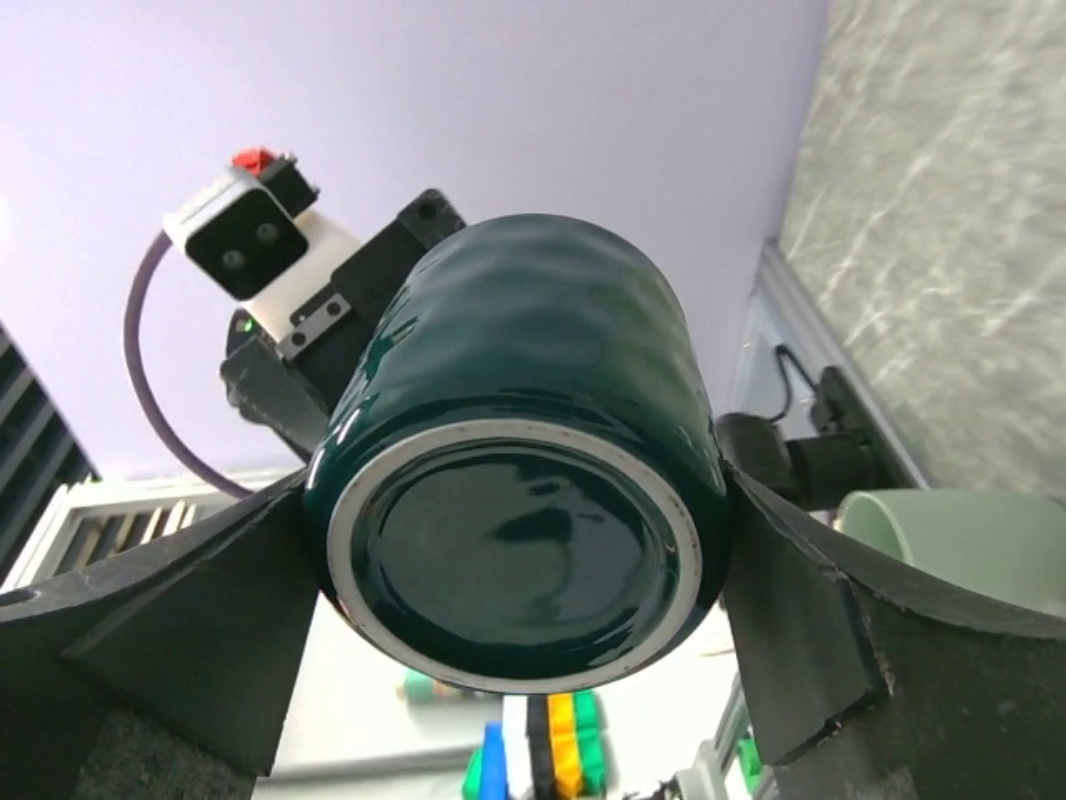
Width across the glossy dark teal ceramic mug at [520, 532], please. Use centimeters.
7.2 cm

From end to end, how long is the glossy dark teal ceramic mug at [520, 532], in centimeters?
10.8 cm

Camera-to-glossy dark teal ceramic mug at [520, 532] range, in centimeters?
11.6 cm

